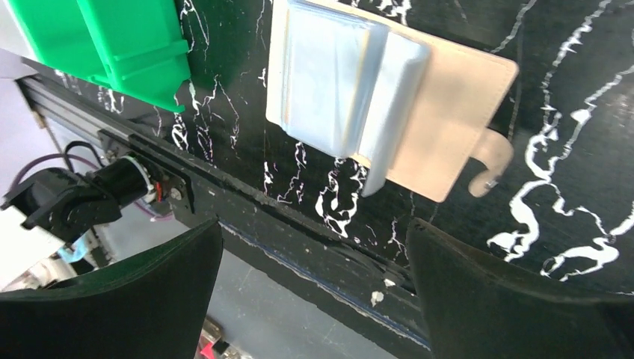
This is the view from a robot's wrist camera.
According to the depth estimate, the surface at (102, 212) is 401 millimetres from the camera.
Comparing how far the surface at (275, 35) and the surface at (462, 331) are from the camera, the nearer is the surface at (462, 331).
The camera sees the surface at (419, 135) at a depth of 216 millimetres.
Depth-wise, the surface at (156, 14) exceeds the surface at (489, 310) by 187 millimetres.
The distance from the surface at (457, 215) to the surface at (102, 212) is 406 millimetres.
